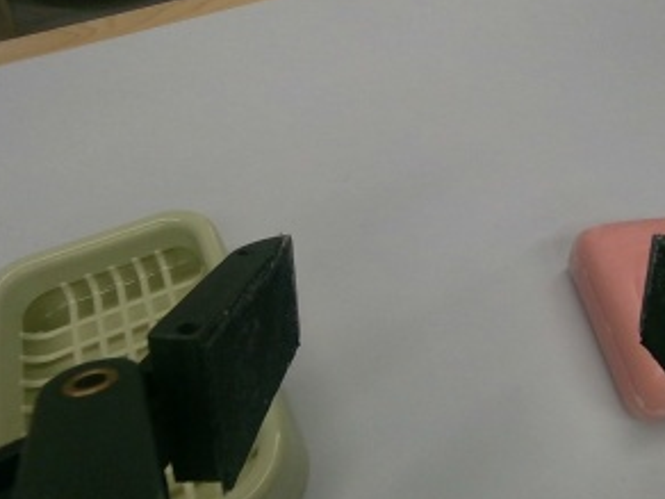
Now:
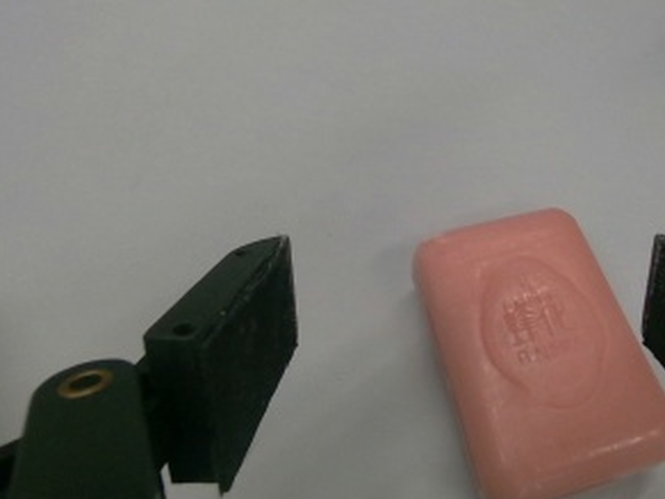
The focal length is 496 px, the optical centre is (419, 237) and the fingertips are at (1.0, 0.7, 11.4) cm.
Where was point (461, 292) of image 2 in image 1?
[620, 263]
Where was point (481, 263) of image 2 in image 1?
[631, 246]
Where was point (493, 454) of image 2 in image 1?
[648, 369]
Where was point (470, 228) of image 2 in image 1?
[620, 223]
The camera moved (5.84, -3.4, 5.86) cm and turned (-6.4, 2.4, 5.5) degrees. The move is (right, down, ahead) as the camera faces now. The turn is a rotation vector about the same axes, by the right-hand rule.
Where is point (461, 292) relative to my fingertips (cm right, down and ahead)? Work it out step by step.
Match in image 1: (620, 263)
Lens distortion: small
Without the rotation = (620, 263) rotated by (6.4, -2.4, -5.5) degrees = (596, 189)
Parallax in x = 596 - 461 = 135 px
Pixels from centre = 596 - 419 = 177 px
Depth = (focal length · move right - pixels from centre · move ahead) / parallax = (496 · 5.84 - 177 · 5.86) / 135 = (2896.64 - 1037.22) / 135 = 1859.42 / 135 = 13.8 cm
Right of the camera = (x - centre x) · depth / focal length = (461 - 419) · 13.8 / 496 = 1.2 cm
Down from the camera = (y - centre y) · depth / focal length = (292 - 237) · 13.8 / 496 = 1.5 cm
Offset = (right, down, depth) - fingertips = (1.2, 1.5, 13.8) - (1.0, 0.7, 11.4) = (0.2, 0.8, 2.4) cm
Would closing now pinch that exact spot? no
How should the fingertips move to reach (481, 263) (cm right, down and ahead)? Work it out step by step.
Match in image 1: (631, 246)
Lens distortion: small
Without the rotation = (631, 246) rotated by (6.4, -2.4, -5.5) degrees = (605, 172)
Parallax in x = 605 - 481 = 124 px
Pixels from centre = 605 - 419 = 186 px
Depth = (focal length · move right - pixels from centre · move ahead) / parallax = (496 · 5.84 - 186 · 5.86) / 124 = (2896.64 - 1089.96) / 124 = 1806.68 / 124 = 14.6 cm
Right of the camera = (x - centre x) · depth / focal length = (481 - 419) · 14.6 / 496 = 1.8 cm
Down from the camera = (y - centre y) · depth / focal length = (263 - 237) · 14.6 / 496 = 0.8 cm
Offset = (right, down, depth) - fingertips = (1.8, 0.8, 14.6) - (1.0, 0.7, 11.4) = (0.8, 0.1, 3.2) cm
Would closing now pinch that exact spot? no
